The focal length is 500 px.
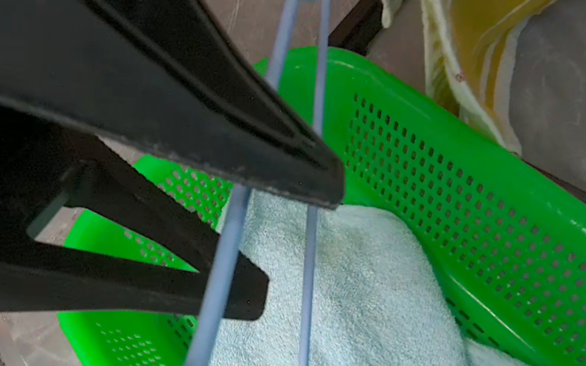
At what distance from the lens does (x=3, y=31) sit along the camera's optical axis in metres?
0.07

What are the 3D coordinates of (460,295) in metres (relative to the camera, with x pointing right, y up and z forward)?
(0.114, -0.077, 0.372)

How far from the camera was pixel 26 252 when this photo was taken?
103 millimetres

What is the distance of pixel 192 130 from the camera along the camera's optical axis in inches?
3.66

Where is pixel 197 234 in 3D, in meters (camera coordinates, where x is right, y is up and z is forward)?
(-0.027, -0.014, 0.135)

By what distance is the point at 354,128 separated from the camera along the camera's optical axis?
0.39m

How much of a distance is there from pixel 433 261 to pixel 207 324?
0.31 m

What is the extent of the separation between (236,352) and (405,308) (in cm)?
11.5

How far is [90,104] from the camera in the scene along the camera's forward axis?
3.26 inches

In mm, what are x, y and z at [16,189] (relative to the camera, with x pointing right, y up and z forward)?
(-69, -1, 115)

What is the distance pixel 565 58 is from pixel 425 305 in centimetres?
24.7

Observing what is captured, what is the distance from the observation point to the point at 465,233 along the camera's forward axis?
355 millimetres

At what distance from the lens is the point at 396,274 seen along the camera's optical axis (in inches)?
14.11

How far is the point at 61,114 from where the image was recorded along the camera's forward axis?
0.269ft

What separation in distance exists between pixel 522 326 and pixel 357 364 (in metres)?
0.12

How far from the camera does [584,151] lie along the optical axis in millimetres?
428
